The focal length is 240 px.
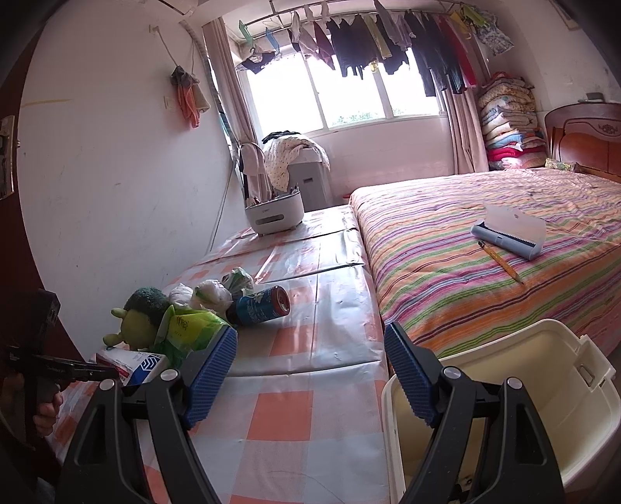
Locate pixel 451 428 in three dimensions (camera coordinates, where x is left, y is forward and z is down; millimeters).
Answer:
(-38, 45, 45)

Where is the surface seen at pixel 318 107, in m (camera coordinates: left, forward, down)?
(-0.092, 2.304, -1.790)

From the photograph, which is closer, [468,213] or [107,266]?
[468,213]

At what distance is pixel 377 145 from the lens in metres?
2.42

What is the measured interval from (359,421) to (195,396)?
144mm

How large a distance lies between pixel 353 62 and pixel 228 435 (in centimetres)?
263.1

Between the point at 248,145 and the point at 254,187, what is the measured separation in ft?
1.12

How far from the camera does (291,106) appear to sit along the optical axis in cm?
233.8

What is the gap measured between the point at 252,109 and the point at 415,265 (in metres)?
2.74

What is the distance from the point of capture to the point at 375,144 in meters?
2.41

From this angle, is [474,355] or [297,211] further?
[297,211]

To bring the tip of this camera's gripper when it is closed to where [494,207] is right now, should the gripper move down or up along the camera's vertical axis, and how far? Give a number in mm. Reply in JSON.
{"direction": "up", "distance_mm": 146}

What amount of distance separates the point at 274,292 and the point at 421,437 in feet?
0.79

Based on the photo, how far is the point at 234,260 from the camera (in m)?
0.68

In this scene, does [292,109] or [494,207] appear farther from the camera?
[292,109]

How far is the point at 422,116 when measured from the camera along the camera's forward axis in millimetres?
2174

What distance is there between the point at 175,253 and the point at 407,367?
3.498ft

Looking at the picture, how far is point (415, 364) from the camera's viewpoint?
8.0 cm

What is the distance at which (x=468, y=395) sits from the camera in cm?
5.5

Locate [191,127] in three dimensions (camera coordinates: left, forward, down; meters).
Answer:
(0.695, 1.109, -0.803)

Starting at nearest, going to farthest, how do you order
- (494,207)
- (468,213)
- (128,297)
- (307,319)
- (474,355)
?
(474,355), (307,319), (494,207), (468,213), (128,297)

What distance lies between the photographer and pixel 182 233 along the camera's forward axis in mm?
1002

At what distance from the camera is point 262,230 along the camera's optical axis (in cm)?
85.7

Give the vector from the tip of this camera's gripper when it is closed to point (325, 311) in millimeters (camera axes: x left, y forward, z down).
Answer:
(-20, 197, 29)

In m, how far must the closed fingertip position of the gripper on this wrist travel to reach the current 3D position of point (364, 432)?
0.10

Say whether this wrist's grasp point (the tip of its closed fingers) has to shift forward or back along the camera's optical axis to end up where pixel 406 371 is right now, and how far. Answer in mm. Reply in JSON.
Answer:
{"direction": "back", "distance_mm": 43}

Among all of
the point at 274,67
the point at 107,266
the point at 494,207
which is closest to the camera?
the point at 494,207
